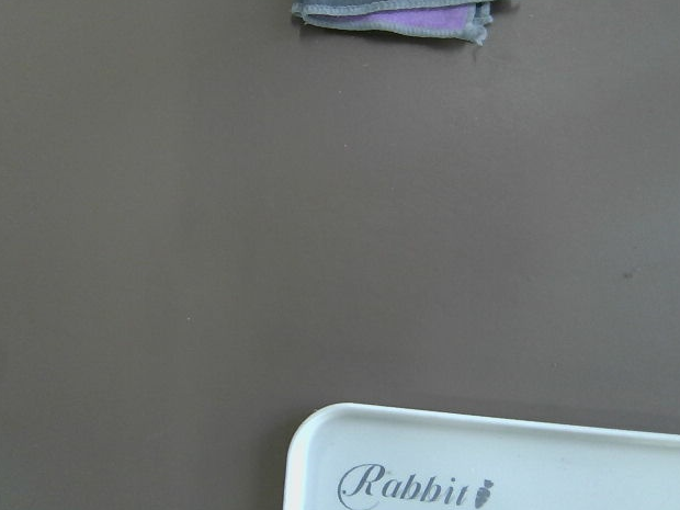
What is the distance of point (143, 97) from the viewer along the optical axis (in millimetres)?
335

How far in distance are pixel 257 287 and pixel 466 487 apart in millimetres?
169

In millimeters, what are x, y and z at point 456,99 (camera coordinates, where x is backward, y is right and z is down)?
(-310, 72, -95)

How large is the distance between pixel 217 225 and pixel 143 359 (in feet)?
0.32

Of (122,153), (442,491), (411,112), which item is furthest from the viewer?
(122,153)

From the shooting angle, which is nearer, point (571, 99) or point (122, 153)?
point (571, 99)

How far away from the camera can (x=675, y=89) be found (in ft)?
0.97

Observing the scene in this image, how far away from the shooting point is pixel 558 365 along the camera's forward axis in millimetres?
290

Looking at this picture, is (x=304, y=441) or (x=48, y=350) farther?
(x=48, y=350)

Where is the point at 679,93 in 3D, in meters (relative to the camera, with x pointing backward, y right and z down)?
(-0.295, 0.199, -0.095)

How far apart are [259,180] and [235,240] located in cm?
4.1

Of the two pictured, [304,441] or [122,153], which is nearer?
[304,441]

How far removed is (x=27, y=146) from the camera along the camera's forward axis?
1.122 feet

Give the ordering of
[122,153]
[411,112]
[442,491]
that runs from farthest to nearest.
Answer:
[122,153], [411,112], [442,491]

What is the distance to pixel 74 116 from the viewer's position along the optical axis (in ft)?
1.11

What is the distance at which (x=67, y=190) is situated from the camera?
336mm

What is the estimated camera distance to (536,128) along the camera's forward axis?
0.993 ft

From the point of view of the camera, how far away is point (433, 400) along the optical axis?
296 millimetres

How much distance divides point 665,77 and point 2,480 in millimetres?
478

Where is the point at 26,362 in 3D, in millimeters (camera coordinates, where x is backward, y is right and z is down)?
(-328, -202, 69)

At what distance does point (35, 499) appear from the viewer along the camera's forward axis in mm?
319

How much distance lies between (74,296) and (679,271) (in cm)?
36.8

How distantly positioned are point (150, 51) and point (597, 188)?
0.29 meters
